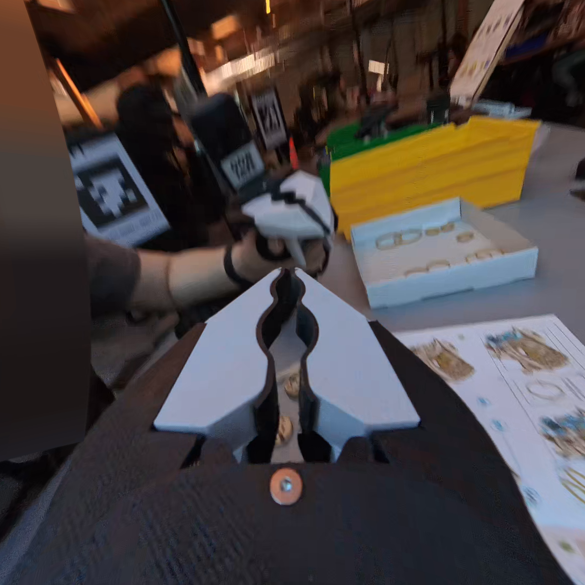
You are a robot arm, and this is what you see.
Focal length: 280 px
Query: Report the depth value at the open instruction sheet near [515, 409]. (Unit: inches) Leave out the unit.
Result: 7.5
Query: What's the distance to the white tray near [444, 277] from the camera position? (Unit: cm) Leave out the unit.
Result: 29.5
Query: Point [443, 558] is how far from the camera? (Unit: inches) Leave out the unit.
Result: 1.7
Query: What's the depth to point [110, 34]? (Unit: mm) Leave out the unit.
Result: 3829
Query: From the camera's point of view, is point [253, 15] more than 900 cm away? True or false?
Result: false
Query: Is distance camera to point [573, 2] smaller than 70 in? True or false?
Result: false
